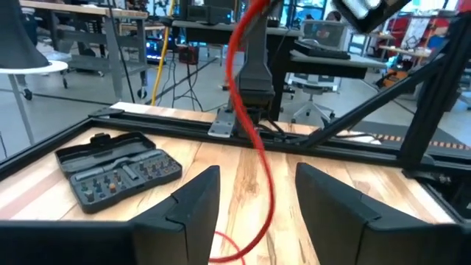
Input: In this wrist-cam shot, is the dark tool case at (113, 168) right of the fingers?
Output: No.
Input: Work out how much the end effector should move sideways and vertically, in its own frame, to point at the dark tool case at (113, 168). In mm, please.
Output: 217 left, 132 down
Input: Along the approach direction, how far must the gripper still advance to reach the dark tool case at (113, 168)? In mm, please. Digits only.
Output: 255
